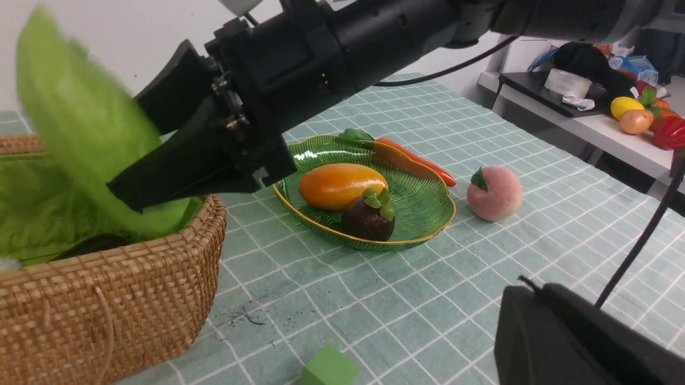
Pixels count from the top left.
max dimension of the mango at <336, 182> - 10 centimeters.
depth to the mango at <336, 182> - 59 centimeters.
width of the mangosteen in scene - 6 centimeters.
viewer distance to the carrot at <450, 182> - 73 centimeters.
